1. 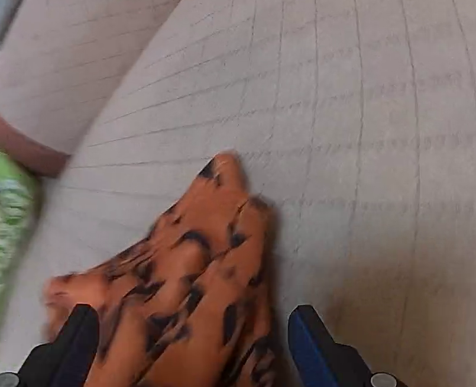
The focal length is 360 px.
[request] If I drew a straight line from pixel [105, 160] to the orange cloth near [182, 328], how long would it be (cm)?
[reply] Somewhere around 34.0 centimeters.
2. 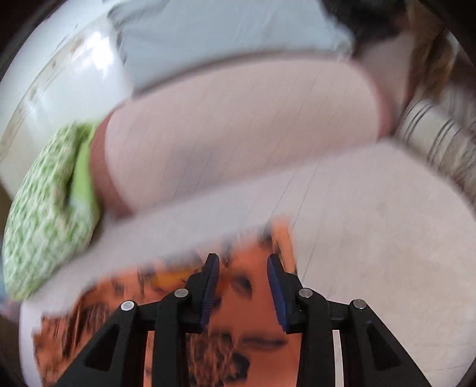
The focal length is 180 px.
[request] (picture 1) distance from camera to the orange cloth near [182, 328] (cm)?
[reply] About 14.2 centimeters from the camera.
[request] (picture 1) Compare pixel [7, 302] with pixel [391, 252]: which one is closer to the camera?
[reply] Closer: pixel [391, 252]
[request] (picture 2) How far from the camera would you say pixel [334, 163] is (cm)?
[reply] 29.0 centimeters from the camera.
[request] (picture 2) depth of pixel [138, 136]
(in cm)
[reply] It's about 25.5 centimeters away.
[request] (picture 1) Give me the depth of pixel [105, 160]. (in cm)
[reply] Looks like 43.5 centimeters.
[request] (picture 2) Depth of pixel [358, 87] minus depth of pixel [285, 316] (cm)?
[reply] About 18.0 centimeters.
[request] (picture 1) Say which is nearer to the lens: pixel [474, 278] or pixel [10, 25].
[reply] Pixel [474, 278], it seems.
